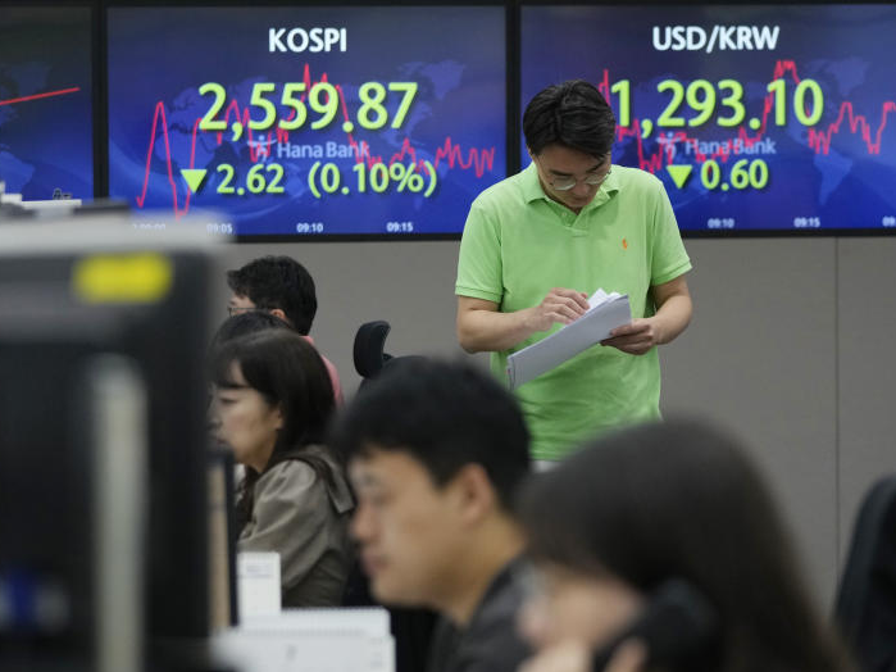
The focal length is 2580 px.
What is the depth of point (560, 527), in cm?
300.3
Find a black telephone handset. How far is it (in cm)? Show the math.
Location: (664, 629)
Opposite edges: (591, 670), (709, 603)
Apparent size = sqrt((709 - 591)^2 + (670 - 603)^2) = 136 px
True size ≈ 15.3 cm
Depth = focal length * true size / apparent size = 2580 * 15.3 / 136 = 290.2 cm
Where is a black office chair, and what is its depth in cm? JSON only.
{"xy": [359, 585], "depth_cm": 444.1}
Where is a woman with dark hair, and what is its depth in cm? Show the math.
Location: (286, 461)
Opposite edges: (255, 335), (319, 604)
Apparent size = sqrt((319 - 255)^2 + (604 - 335)^2) = 277 px
True size ≈ 50.4 cm
Depth = focal length * true size / apparent size = 2580 * 50.4 / 277 = 469.4 cm
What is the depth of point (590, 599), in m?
2.993
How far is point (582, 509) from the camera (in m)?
2.995
